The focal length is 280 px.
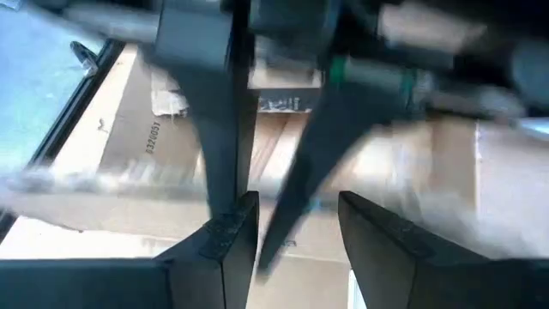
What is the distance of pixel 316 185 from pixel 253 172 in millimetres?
302

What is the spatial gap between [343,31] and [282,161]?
311 millimetres

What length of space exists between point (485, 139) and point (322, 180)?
36.4 centimetres

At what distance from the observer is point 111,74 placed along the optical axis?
489 millimetres

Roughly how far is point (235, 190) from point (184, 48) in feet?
0.163

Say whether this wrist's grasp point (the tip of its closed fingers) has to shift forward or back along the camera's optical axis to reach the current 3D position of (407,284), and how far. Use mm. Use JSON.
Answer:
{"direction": "back", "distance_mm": 48}

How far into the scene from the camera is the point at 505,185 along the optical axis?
1.106ft

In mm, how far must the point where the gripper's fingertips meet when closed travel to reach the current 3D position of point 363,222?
31

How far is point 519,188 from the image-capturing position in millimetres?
334

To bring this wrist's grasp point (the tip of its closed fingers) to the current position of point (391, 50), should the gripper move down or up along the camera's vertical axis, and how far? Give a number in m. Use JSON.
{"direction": "up", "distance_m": 0.052}

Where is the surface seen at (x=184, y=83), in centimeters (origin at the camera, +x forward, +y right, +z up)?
(8.7, -2.9, 2.3)

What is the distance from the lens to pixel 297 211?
10.1 centimetres

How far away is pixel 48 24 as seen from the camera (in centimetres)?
53.6

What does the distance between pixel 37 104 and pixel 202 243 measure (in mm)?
597

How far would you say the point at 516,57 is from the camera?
72mm

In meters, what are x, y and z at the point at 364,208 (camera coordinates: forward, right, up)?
(0.088, 0.028, -0.016)

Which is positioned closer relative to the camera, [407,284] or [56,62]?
[407,284]

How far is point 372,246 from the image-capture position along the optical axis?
7.8 cm

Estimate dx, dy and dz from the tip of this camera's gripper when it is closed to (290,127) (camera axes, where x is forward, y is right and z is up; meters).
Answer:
(0.294, 0.010, 0.062)

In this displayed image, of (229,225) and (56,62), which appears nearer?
(229,225)

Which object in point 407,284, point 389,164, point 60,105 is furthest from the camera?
point 60,105

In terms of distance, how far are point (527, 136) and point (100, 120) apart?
0.629 m

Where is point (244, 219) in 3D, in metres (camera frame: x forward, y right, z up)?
(0.078, -0.009, -0.017)

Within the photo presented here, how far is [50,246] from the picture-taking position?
0.419 metres

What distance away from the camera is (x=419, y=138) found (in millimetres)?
369

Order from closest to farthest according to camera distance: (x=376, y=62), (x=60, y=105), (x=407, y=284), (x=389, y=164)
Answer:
(x=407, y=284) < (x=376, y=62) < (x=389, y=164) < (x=60, y=105)
